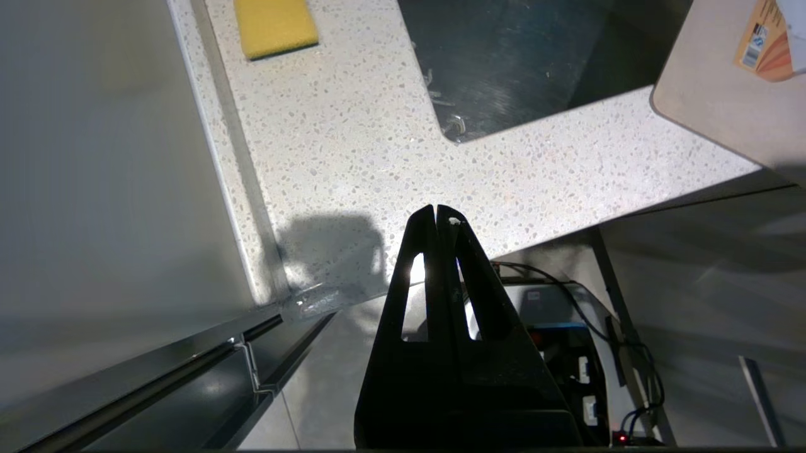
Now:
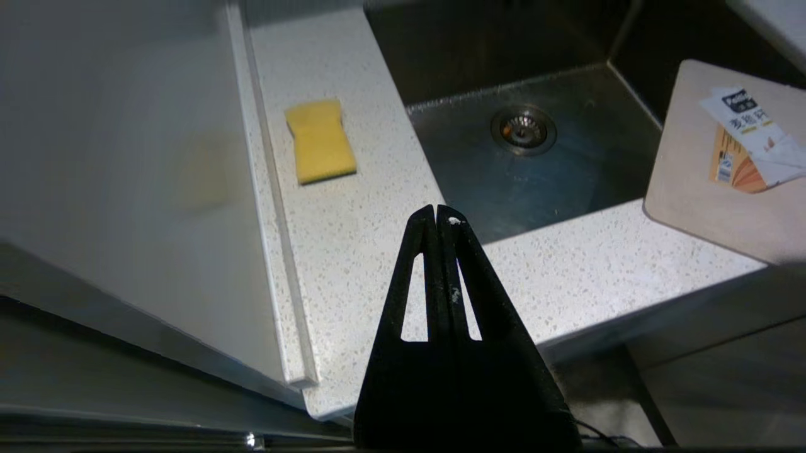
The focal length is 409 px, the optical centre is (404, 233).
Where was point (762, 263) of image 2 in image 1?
[757, 165]
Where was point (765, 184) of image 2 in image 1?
[792, 69]
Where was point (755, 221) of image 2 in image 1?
[766, 117]
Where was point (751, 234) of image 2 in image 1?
[756, 132]
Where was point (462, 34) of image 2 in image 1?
out of view
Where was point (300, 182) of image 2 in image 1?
[248, 57]
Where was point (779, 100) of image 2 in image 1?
out of view
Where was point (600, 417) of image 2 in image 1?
[556, 260]
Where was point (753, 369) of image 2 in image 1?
[702, 231]
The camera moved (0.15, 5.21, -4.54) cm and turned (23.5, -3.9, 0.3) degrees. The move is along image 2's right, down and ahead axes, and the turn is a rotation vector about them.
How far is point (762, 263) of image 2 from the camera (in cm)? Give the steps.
In image 1: (757, 165)
Lens distortion: small
With the camera's turn undone = (757, 165) rotated by (-23.5, 3.9, -0.3) degrees = (815, 334)
Parallax in y = 334 - 263 = 71 px
Pixels from centre = 334 - 233 = 101 px
Depth = (focal length * move down - pixels from centre * move ahead) / parallax = (409 * 5.21 - 101 * (-4.54)) / 71 = (2130.89 - (-458.54)) / 71 = 2589.43 / 71 = 36.5 cm
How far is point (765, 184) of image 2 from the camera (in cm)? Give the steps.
In image 1: (792, 69)
Lens distortion: small
With the camera's turn undone = (792, 69) rotated by (-23.5, 3.9, -0.3) degrees = (815, 238)
Parallax in y = 238 - 184 = 54 px
Pixels from centre = 238 - 233 = 5 px
Depth = (focal length * move down - pixels from centre * move ahead) / parallax = (409 * 5.21 - 5 * (-4.54)) / 54 = (2130.89 - (-22.7)) / 54 = 2153.59 / 54 = 39.9 cm
